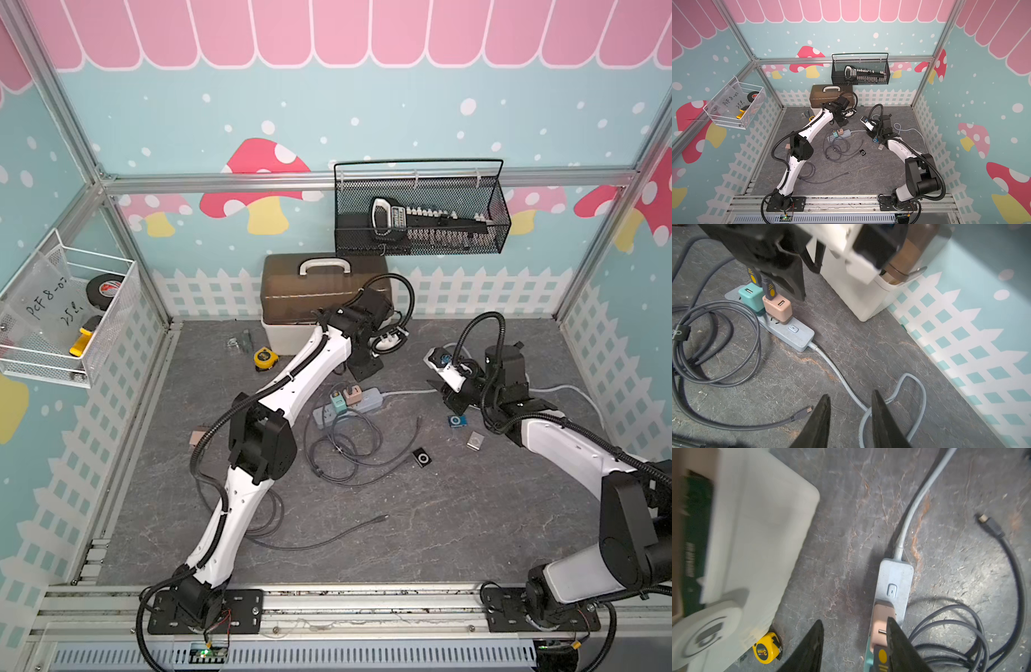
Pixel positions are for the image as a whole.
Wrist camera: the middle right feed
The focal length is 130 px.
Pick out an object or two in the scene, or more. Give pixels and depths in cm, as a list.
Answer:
- yellow-dotted plug [770,291]: 20.0 cm
- teal charger [751,298]: 20.3 cm

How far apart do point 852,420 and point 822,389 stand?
77mm

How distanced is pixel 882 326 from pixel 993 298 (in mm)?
246

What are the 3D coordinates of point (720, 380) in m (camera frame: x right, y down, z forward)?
(-0.199, 0.069, 0.194)

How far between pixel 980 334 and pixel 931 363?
13.2 cm

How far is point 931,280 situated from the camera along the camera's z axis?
13.54 inches

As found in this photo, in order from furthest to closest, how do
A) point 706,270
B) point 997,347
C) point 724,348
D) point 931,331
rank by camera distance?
point 931,331 > point 997,347 > point 706,270 > point 724,348

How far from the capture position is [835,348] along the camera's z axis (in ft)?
0.949

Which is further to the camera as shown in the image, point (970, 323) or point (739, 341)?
point (970, 323)

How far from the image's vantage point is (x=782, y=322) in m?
0.236

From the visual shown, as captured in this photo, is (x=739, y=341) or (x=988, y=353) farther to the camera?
(x=988, y=353)

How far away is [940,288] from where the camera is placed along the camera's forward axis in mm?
336

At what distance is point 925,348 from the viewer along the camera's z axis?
426 mm

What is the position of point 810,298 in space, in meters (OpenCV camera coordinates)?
(-0.104, -0.085, 0.334)

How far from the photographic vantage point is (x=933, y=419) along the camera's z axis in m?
0.291

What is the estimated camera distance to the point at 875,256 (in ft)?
0.322

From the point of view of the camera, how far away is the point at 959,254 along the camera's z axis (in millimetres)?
287

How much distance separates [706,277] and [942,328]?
1.939ft
